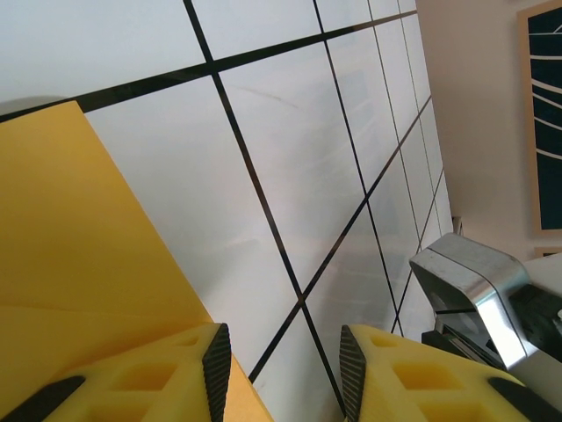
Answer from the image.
Prompt: Tell me if the point at <73, 40> is beyond 50 mm from the camera. Write 1 for yes and 0 for no.
Response: 1

Prompt: Camera-wise, the point at <543, 347> or the point at <349, 347>, which is closer?
Response: the point at <349, 347>

Prompt: Relative to the camera, is the point at <314, 382> nearer than the point at <395, 170>? Write 1 for yes and 0 for no.
Response: 1

Prompt: What is the depth value of the point at <172, 331>? Measure in mm.
Response: 93 mm

